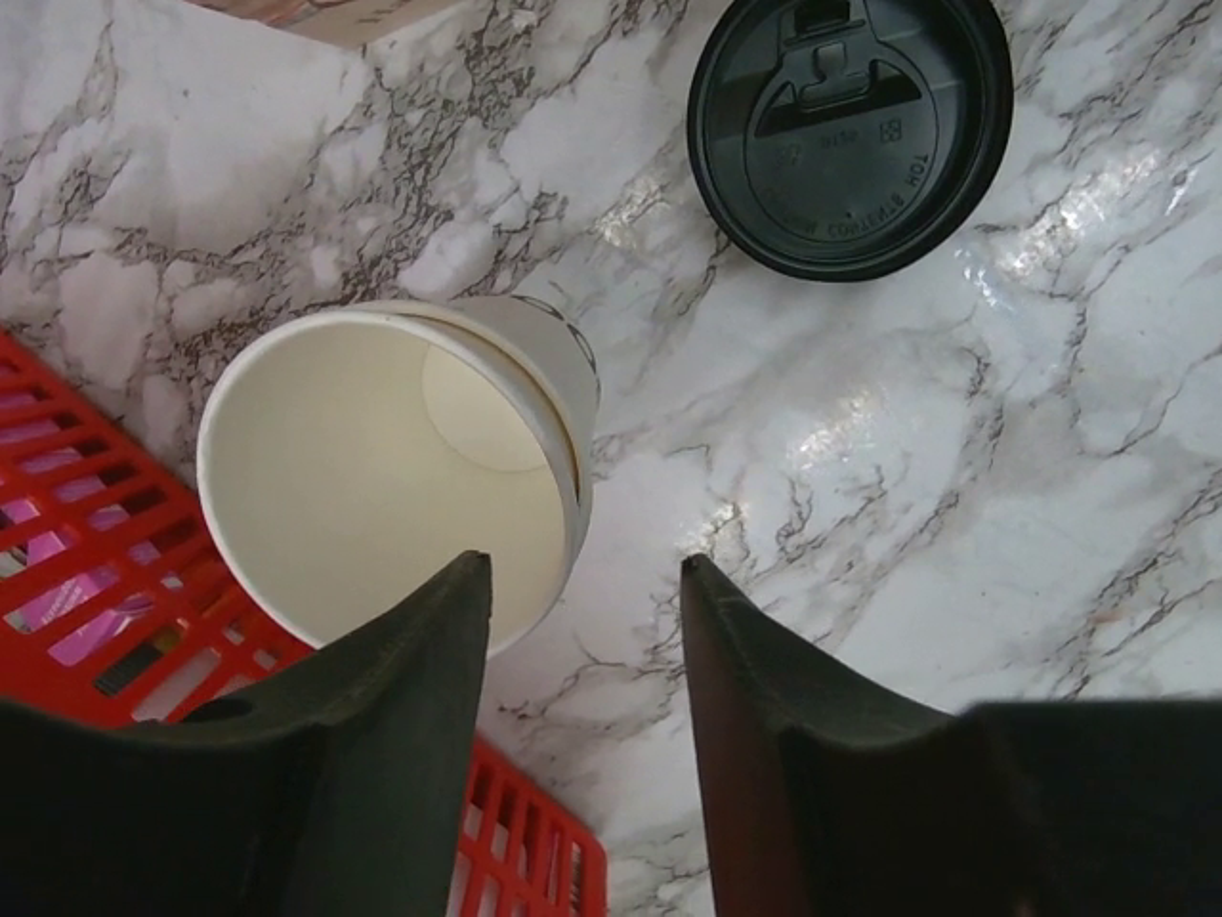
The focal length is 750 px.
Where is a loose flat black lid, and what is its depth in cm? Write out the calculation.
Pixel: (852, 132)
Opposite edges: (688, 141), (1007, 141)
Apparent span = 1007 − 688 = 319 px
True span ≈ 9.3 cm
Depth = focal length × true span / apparent span = 750 × 9.3 / 319 = 21.9 cm
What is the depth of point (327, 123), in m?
0.262
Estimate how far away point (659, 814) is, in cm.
35.7
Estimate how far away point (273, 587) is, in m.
0.182
